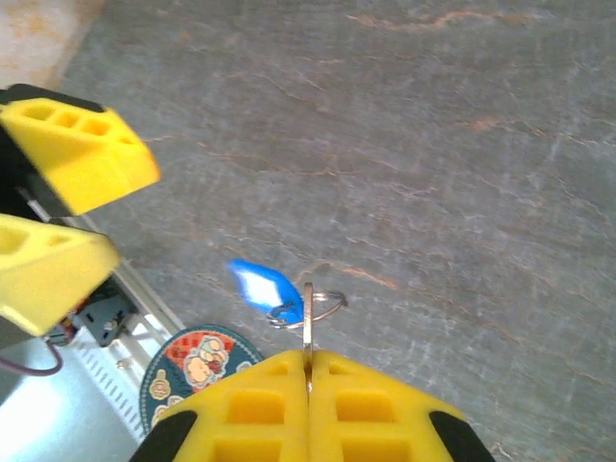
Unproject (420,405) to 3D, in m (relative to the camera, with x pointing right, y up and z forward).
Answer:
(0.019, -0.032, 0.066)

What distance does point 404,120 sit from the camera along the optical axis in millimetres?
366

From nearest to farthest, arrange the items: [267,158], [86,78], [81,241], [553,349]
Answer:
[81,241], [553,349], [267,158], [86,78]

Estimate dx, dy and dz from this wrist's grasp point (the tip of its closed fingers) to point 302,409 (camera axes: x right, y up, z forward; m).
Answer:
(-0.002, 0.003, -0.028)

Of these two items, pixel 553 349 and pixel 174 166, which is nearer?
pixel 553 349

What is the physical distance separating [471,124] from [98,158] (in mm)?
307

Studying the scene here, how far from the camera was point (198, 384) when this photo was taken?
418 millimetres

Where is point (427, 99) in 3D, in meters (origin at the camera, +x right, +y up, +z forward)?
(0.111, 0.123, 0.360)

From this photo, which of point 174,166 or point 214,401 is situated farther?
point 174,166

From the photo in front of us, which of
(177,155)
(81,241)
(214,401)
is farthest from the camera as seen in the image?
(177,155)

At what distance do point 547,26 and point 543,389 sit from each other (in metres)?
0.310

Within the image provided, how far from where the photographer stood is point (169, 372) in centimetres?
43.2

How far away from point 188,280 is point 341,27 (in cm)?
33.0

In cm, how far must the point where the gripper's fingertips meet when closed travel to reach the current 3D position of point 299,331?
29.9

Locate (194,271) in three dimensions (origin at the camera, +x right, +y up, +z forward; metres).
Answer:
(-0.136, -0.051, 0.437)

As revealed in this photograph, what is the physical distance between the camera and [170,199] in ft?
1.511

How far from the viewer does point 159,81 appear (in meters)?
0.487

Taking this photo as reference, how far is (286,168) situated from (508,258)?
0.763 ft

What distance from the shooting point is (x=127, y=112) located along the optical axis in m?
0.502

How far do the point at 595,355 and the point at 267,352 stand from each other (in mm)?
290

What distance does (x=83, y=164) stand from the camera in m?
0.164

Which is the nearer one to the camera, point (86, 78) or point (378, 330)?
point (378, 330)

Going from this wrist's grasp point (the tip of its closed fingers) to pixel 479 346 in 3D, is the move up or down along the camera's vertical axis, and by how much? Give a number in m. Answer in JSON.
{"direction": "down", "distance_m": 0.068}

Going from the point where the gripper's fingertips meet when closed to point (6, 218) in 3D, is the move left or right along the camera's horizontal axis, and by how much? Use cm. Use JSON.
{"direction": "left", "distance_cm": 9.9}

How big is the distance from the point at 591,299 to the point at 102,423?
1.797ft

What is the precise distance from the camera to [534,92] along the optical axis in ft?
1.071

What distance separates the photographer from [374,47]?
15.12 inches
